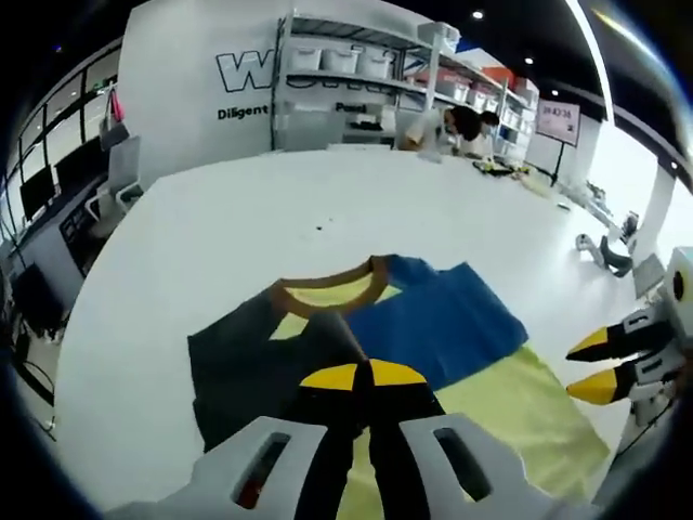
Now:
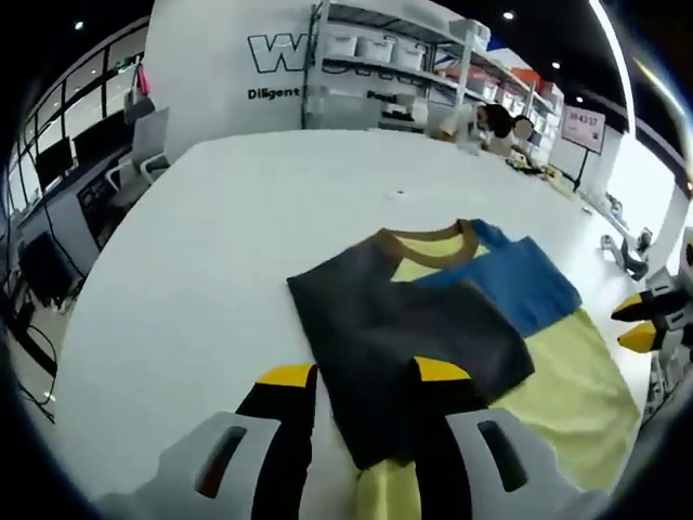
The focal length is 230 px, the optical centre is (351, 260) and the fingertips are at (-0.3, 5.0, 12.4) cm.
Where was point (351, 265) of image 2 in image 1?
[228, 327]
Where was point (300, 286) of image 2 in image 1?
[193, 347]
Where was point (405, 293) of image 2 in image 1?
[285, 352]
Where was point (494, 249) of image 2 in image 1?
[409, 288]
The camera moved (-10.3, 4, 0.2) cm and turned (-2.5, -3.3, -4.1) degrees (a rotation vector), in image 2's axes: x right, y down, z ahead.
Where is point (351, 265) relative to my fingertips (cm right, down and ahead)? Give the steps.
Match in image 1: (228, 327)
Lens distortion: too large to triangulate
Estimated depth ≈ 20.3 cm
Right of the camera = (x - centre x) · depth / focal length = (351 - 351) · 20.3 / 230 = 0.0 cm
Down from the camera = (y - centre y) · depth / focal length = (265 - 260) · 20.3 / 230 = 0.4 cm
Offset = (right, down, depth) - fingertips = (0.0, 0.4, 20.3) - (-0.3, 5.0, 12.4) = (0.3, -4.6, 7.9) cm
Between the fingers? no
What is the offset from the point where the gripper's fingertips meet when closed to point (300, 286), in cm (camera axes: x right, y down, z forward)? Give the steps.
Match in image 1: (193, 347)
Lens distortion: too large to triangulate
Estimated depth ≈ 18.2 cm
Right of the camera ≈ -4.2 cm
Down from the camera ≈ 2.1 cm
Offset = (right, down, depth) - fingertips = (-4.2, 2.1, 18.2) - (-0.3, 5.0, 12.4) = (-3.9, -2.9, 5.8) cm
Between the fingers? no
